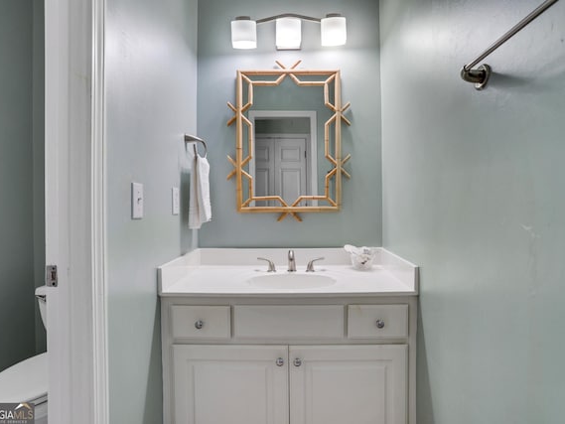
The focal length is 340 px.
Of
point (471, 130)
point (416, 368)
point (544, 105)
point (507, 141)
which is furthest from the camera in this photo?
point (416, 368)

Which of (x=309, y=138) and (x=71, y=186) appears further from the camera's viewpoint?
(x=309, y=138)

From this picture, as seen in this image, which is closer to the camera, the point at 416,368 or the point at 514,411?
the point at 514,411

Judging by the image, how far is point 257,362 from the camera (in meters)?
1.34

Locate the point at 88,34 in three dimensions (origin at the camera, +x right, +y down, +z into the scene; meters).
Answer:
(-0.51, -0.47, 0.89)

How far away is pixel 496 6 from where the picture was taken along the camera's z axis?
757mm

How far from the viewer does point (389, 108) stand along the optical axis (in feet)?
5.59

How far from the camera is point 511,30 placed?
634 millimetres

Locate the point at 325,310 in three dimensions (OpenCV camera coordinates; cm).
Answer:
(17, 39, 133)

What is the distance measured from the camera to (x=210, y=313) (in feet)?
4.40

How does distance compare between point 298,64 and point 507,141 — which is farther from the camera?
point 298,64

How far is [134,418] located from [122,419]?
0.29 feet

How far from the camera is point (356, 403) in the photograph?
134cm

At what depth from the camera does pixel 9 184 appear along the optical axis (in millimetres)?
1718

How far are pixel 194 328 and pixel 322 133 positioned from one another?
47.2 inches

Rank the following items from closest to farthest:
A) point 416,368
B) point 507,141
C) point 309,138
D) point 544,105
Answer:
point 544,105
point 507,141
point 416,368
point 309,138

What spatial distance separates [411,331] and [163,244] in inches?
42.0

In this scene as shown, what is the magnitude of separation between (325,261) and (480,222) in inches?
42.9

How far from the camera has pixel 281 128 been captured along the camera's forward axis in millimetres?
1880

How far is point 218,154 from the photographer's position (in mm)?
1916

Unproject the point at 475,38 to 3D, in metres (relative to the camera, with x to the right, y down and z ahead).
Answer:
(0.50, -0.45, 0.85)

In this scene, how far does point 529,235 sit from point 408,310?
0.76m

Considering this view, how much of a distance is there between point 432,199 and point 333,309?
1.86 ft
